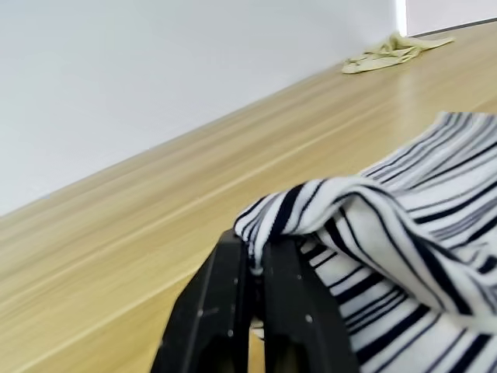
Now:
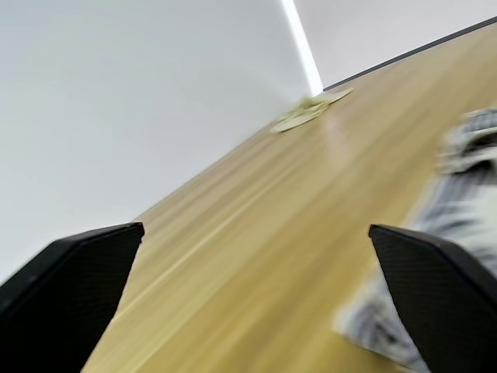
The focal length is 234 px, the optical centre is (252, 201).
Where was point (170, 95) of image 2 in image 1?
out of view
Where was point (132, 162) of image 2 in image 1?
[175, 72]
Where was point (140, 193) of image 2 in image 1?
[178, 110]
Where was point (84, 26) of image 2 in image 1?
out of view
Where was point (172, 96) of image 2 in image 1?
out of view
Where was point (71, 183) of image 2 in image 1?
[109, 80]
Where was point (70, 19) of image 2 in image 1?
out of view
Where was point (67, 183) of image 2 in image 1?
[105, 79]
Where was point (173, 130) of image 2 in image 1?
[226, 43]
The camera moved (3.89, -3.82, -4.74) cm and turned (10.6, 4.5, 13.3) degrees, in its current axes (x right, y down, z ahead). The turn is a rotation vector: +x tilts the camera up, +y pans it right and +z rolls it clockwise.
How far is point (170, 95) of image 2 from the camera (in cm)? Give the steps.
In image 1: out of view, so can't triangulate
Depth by eye ≈ 61.3 cm
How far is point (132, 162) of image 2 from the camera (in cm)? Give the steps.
In image 1: (175, 72)
Lens distortion: small
With the camera's turn undone = (175, 72) rotated by (-10.6, -4.5, -13.3) degrees = (139, 142)
Shift in y = 142 - 162 = -20 px
Pixels from centre = 142 - 201 = -59 px
Depth = (focal length · move down - pixels from centre · move ahead) / shift = (234 · (-3.82) - (-59) · (-4.74)) / (-20) = (-893.88 - 279.66) / (-20) = -1173.54 / (-20) = 58.7 cm
